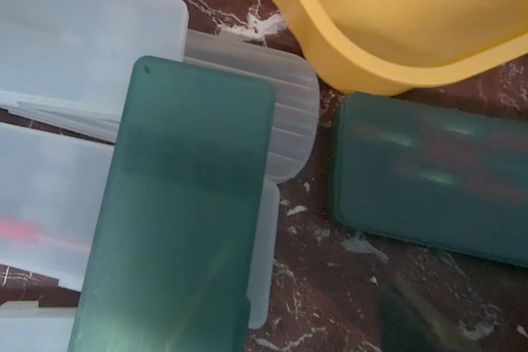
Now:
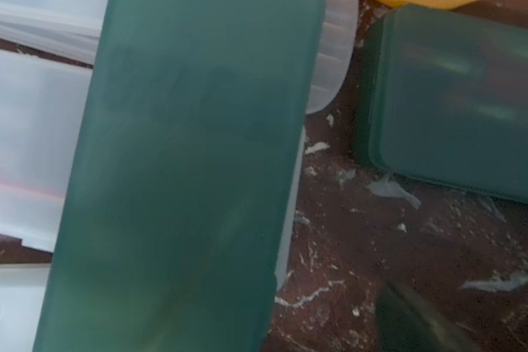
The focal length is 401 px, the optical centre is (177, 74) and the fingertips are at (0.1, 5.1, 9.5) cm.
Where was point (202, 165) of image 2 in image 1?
[192, 214]
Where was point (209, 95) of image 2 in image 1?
[198, 161]
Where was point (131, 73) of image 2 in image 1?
[142, 145]
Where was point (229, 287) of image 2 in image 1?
[212, 309]
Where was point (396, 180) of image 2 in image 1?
[365, 238]
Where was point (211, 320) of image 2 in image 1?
[199, 337]
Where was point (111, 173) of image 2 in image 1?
[125, 219]
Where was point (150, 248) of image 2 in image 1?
[153, 280]
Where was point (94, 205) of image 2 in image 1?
[113, 247]
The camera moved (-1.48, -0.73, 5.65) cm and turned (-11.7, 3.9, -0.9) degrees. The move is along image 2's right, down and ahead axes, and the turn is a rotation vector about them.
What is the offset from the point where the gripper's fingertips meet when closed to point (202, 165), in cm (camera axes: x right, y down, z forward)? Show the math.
Same point in image 1: (192, 214)
Lens distortion: small
With the camera's turn undone = (192, 214) rotated by (11.7, -3.9, 0.9) degrees = (163, 127)
Shift in x = 163 - 202 = -39 px
Pixels from centre = 163 - 177 = -14 px
Depth = (focal length * move right - pixels from centre * move ahead) / shift = (401 * (-1.48) - (-14) * 5.65) / (-39) = (-593.48 - (-79.1)) / (-39) = -514.38 / (-39) = 13.2 cm
Right of the camera: about 0.8 cm
Down from the camera: about 2.8 cm
From the fingertips = (right, down, depth) - fingertips = (0.8, 2.8, 13.2) - (0.1, 5.1, 9.5) = (0.7, -2.3, 3.7) cm
Between the fingers? no
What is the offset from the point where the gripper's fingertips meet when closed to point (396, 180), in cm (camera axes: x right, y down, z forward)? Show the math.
Same point in image 1: (365, 238)
Lens distortion: small
With the camera's turn undone = (365, 238) rotated by (11.7, -3.9, 0.9) degrees = (321, 148)
Shift in x = 321 - 396 = -75 px
Pixels from centre = 321 - 177 = 144 px
Depth = (focal length * move right - pixels from centre * move ahead) / shift = (401 * (-1.48) - 144 * 5.65) / (-75) = (-593.48 - 813.6) / (-75) = -1407.08 / (-75) = 18.8 cm
Right of the camera: about 10.3 cm
Down from the camera: about 4.7 cm
From the fingertips = (right, down, depth) - fingertips = (10.3, 4.7, 18.8) - (0.1, 5.1, 9.5) = (10.2, -0.4, 9.3) cm
Between the fingers? no
